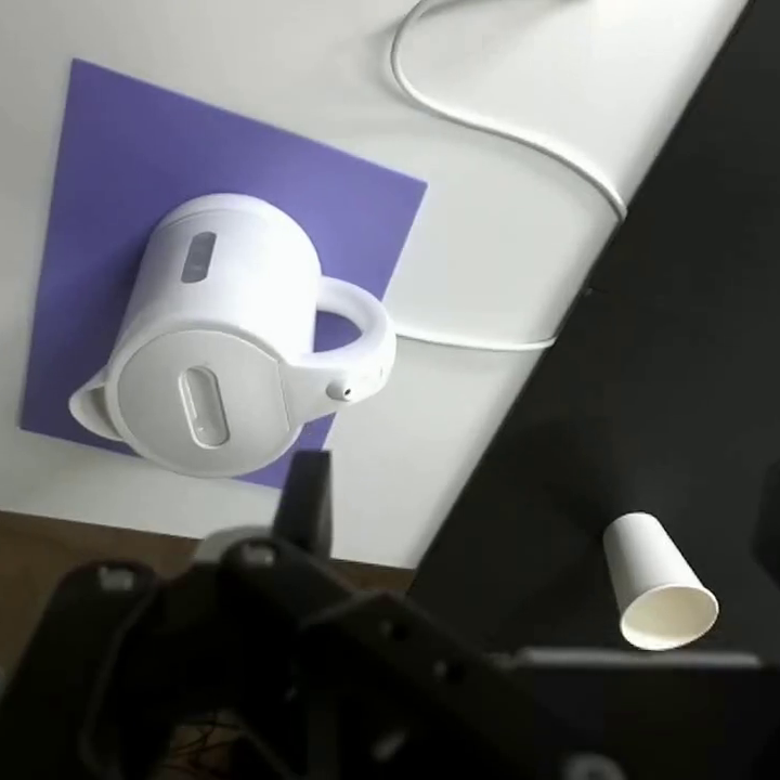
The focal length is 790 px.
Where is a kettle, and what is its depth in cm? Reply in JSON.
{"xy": [232, 272], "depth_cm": 48.8}
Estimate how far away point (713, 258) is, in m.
0.64
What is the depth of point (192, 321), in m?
0.45
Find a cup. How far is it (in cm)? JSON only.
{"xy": [645, 573], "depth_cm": 70.8}
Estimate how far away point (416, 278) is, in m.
0.64
